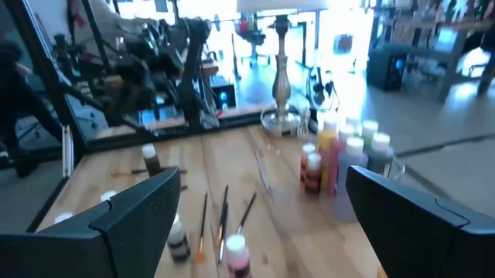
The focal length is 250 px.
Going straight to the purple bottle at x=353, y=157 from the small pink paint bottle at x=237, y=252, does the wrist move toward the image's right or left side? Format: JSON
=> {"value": "right"}
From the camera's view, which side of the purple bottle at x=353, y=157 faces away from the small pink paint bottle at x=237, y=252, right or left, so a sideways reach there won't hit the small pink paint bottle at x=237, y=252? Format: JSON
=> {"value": "right"}
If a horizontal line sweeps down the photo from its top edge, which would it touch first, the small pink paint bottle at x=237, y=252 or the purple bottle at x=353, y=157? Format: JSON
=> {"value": "the purple bottle"}
